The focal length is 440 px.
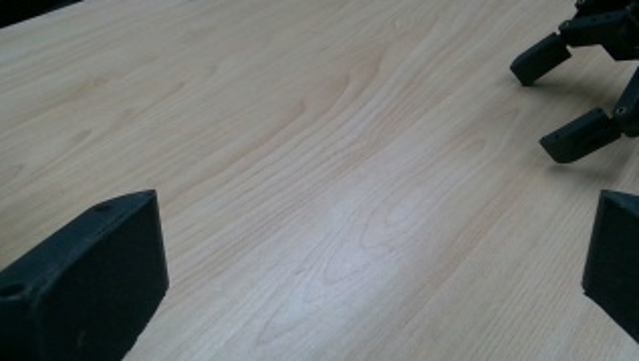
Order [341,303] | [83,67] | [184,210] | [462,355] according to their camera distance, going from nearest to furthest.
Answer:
[462,355], [341,303], [184,210], [83,67]

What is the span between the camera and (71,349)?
0.207 ft

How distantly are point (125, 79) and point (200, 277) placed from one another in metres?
0.23

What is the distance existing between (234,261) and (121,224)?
0.17 meters

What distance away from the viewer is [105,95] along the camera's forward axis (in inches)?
14.35

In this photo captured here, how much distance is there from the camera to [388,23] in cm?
43.3

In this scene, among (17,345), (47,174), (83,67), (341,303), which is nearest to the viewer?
(17,345)

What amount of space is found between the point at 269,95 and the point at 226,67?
0.06m

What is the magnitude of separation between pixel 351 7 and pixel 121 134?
0.27 meters

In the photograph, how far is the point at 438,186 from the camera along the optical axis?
0.28 meters

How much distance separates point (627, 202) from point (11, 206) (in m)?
0.32

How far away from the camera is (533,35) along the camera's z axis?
0.41 metres

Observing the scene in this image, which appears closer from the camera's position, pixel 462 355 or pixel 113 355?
pixel 113 355

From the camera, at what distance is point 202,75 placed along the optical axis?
1.246 ft

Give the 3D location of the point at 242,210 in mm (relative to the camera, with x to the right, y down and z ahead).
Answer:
(-47, 19, 269)

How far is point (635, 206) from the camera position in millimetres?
79

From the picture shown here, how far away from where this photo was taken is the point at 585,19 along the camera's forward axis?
0.31 meters

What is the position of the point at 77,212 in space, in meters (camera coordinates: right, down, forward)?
(-0.150, 0.020, 0.274)

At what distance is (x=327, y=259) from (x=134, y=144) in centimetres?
17.3

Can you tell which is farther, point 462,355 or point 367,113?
point 367,113

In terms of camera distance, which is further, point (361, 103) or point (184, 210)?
point (361, 103)

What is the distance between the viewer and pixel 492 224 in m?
0.25

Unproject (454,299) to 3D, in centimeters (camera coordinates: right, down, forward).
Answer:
(6.9, 6.0, 22.0)
